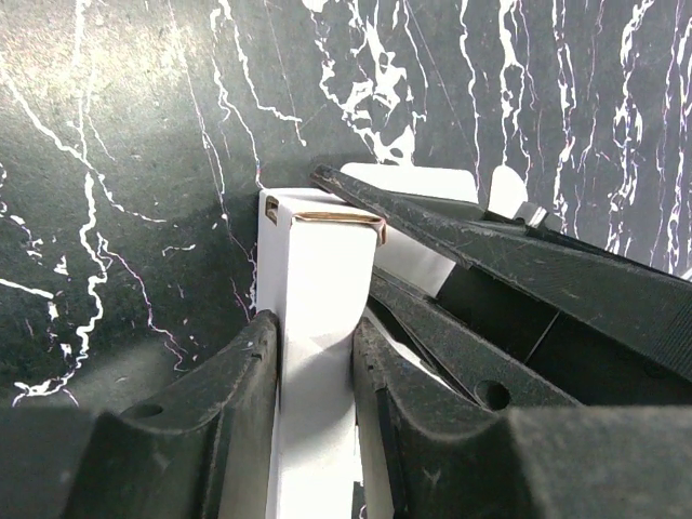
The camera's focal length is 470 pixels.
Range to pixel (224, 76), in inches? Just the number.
6.9

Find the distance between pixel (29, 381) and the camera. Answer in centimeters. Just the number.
15.2

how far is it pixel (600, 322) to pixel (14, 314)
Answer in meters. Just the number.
0.177

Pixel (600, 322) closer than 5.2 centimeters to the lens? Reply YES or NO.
NO.

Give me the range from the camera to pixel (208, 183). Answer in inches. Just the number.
7.0

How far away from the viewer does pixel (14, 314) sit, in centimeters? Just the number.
14.6

